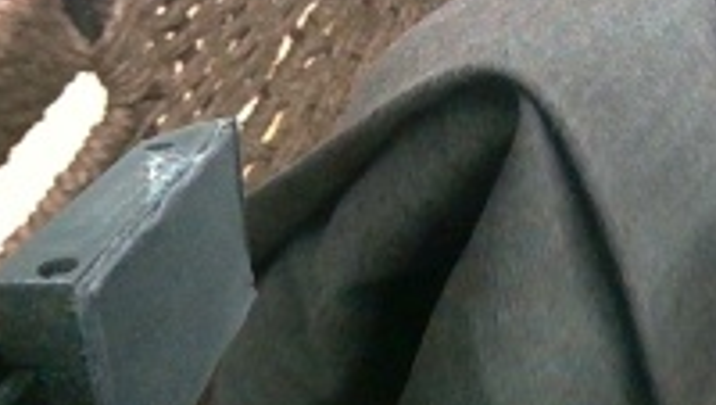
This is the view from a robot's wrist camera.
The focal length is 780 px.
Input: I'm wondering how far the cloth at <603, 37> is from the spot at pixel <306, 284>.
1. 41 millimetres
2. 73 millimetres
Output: 2. 73 millimetres
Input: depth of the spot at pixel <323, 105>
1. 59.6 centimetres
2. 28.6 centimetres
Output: 2. 28.6 centimetres
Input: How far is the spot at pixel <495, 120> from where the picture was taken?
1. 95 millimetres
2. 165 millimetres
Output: 1. 95 millimetres
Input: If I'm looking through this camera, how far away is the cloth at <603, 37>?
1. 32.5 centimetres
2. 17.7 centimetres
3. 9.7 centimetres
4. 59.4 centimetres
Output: 3. 9.7 centimetres
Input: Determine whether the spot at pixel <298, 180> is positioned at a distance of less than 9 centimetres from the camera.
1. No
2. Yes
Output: 1. No
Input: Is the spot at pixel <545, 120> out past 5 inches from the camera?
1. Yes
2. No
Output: 2. No
